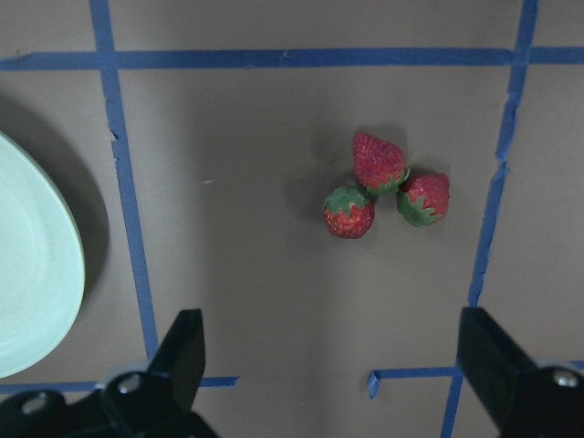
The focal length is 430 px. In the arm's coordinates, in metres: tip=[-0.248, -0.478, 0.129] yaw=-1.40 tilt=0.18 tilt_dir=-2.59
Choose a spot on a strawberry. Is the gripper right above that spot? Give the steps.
Strawberry: pixel (349, 210)
Going straight down, the gripper lands at: (306, 204)
Offset right in the image ≈ 0.023 m
Offset up in the image ≈ 0.005 m
Image right, in the arm's axes = (cos(yaw), sin(yaw)) = (cos(-1.40), sin(-1.40)) = (0.170, -0.985)
Image up, in the arm's axes = (-sin(yaw), cos(yaw)) = (0.985, 0.170)
Move = offset right * image right + offset up * image up = 0.023 * (0.170, -0.985) + 0.005 * (0.985, 0.170) = (0.009, -0.022) m
Target = tip + move = (-0.248, -0.478) + (0.009, -0.022) = (-0.239, -0.500) m
Distance to move = sqrt(0.009^2 + (-0.022)^2) = 0.024 m
Lined up (within 0.02 m)? 0.024 >= 0.02, so no
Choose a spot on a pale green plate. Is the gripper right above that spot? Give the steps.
Pale green plate: pixel (41, 251)
Going straight down, the gripper lands at: (306, 204)
Offset right in the image ≈ -0.171 m
Offset up in the image ≈ -0.021 m
Image right, in the arm's axes = (cos(yaw), sin(yaw)) = (cos(-1.40), sin(-1.40)) = (0.170, -0.985)
Image up, in the arm's axes = (-sin(yaw), cos(yaw)) = (0.985, 0.170)
Move = offset right * image right + offset up * image up = -0.171 * (0.170, -0.985) + (-0.021) * (0.985, 0.170) = (-0.050, 0.165) m
Target = tip + move = (-0.248, -0.478) + (-0.050, 0.165) = (-0.298, -0.313) m
Distance to move = sqrt((-0.050)^2 + 0.165^2) = 0.172 m
Lined up (within 0.02 m)? 0.172 >= 0.02, so no
